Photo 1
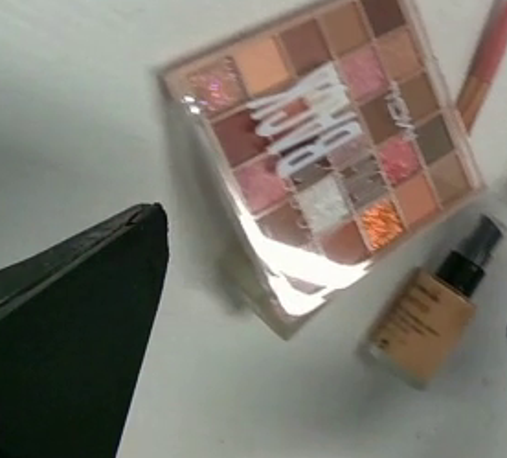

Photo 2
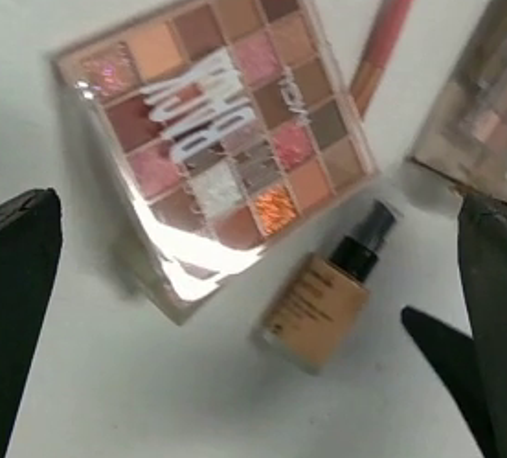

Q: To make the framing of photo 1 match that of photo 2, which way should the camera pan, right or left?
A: right
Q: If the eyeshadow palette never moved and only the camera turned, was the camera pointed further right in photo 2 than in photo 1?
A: yes
